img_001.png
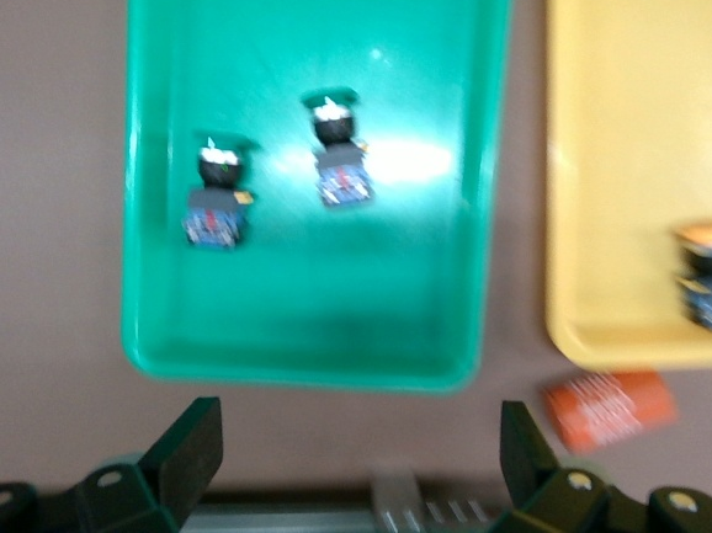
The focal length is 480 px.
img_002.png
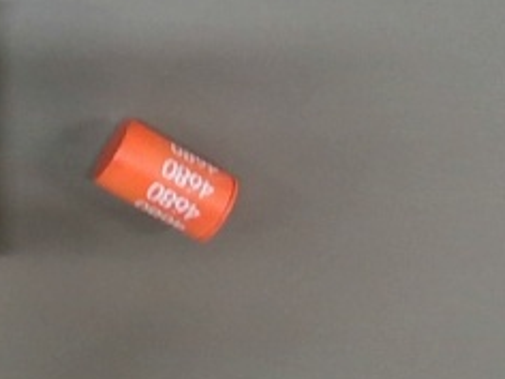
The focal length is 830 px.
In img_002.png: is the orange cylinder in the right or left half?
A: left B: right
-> A
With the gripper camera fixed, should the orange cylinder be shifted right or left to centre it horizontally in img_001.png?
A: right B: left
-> B
